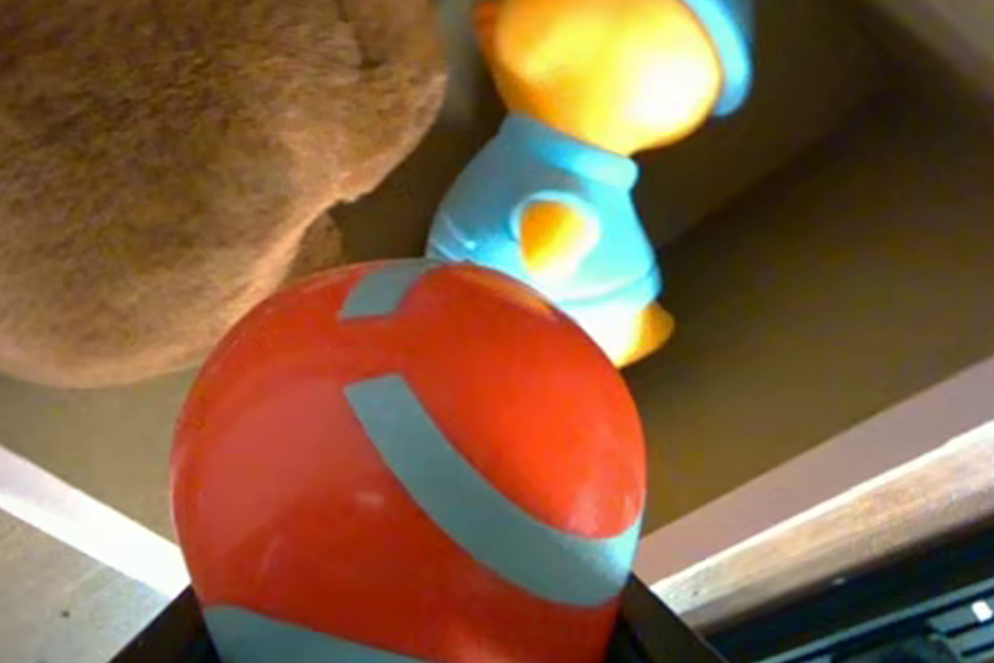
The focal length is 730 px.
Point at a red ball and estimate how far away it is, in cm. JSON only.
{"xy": [407, 454], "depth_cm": 6.6}
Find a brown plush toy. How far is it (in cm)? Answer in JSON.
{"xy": [164, 85], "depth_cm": 11.9}
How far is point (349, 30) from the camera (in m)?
0.129
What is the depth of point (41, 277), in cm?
13.2
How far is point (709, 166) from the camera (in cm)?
20.1
